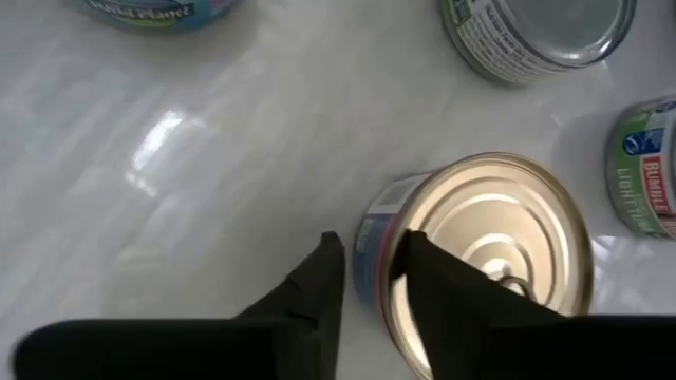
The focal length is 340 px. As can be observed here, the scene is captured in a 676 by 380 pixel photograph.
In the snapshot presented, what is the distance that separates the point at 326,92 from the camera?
124mm

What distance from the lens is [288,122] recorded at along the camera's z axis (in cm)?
12.2

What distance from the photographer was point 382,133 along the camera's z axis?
0.131m

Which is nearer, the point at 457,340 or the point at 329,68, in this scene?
the point at 457,340

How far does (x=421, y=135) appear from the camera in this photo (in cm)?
13.6

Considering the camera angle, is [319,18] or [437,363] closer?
[437,363]

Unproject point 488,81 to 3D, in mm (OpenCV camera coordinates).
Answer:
(62, -47, 144)

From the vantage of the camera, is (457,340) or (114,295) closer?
(457,340)

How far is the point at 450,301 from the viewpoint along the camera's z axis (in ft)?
0.230

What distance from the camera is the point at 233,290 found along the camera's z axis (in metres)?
0.120

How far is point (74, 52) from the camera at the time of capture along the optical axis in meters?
0.103

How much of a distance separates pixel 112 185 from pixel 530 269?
13.3 centimetres

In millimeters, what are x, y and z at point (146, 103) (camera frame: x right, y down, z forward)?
(-63, -29, 109)

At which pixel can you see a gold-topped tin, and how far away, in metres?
(496, 253), 0.101 metres

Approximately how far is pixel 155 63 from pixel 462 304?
0.113 metres

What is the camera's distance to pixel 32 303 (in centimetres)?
10.3

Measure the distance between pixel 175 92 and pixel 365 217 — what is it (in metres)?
0.078

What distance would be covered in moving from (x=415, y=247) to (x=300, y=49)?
3.10 inches
